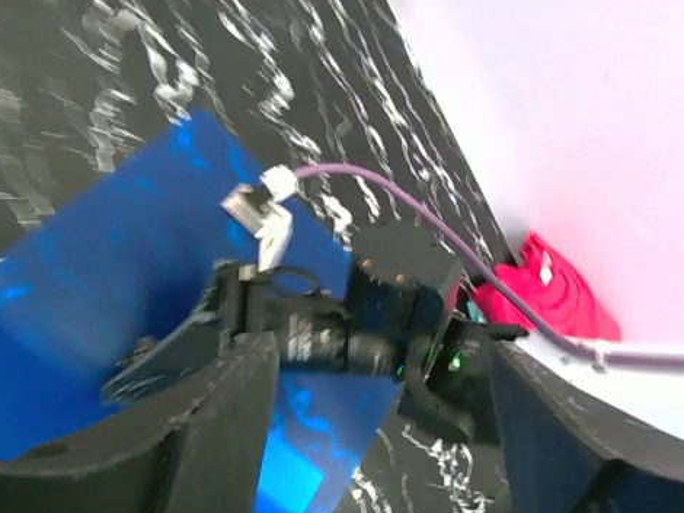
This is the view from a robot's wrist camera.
Q: What is the distance between the camera and the point at (x=74, y=182)? Reply in plain English.
A: The range from the camera to the point at (x=74, y=182) is 44.5 cm.
Q: How far from the camera would you say the point at (x=610, y=162) is? Reply in plain English.
A: The z-distance from the camera to the point at (x=610, y=162) is 69.2 cm.
Q: What's the camera's distance to the point at (x=648, y=169)? Reply in plain English.
A: The estimated depth of the point at (x=648, y=169) from the camera is 66.3 cm.
Q: What depth does the camera see the point at (x=568, y=365) at? Reply in plain English.
A: The estimated depth of the point at (x=568, y=365) from the camera is 33.7 cm.
Q: What's the camera's distance to the point at (x=112, y=324)? Reply in plain English.
A: In this image, the depth of the point at (x=112, y=324) is roughly 42.3 cm.
Q: By how much does the camera's distance to the point at (x=294, y=246) exceed its distance to the point at (x=358, y=343)? Reply in plain English.
A: Relative to the point at (x=358, y=343), the point at (x=294, y=246) is further back by 16.8 cm.
